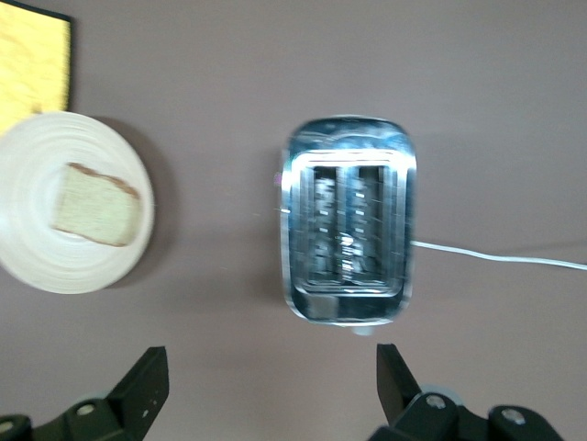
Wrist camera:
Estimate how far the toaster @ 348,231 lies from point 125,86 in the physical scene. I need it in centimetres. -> They're about 45.6 centimetres apart.
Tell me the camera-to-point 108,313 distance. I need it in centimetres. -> I'd estimate 63.6 centimetres.
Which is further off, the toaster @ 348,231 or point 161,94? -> Farther: point 161,94
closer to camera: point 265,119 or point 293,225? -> That would be point 293,225.
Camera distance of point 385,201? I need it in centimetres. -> Approximately 41.4 centimetres.
